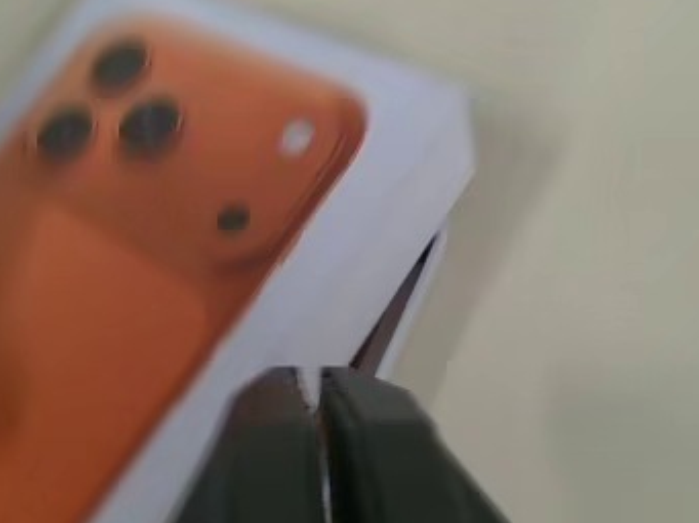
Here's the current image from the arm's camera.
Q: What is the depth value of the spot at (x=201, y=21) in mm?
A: 161mm
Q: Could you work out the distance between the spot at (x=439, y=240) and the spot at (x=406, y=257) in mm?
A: 17mm
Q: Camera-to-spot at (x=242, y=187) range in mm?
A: 136mm
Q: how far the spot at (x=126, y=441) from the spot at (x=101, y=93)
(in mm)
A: 80mm
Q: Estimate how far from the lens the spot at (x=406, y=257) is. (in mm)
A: 144mm
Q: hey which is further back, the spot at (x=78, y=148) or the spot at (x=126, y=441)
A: The spot at (x=78, y=148)
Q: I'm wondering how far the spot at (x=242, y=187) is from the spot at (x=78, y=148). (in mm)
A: 39mm
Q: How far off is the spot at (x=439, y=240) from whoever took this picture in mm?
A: 159mm
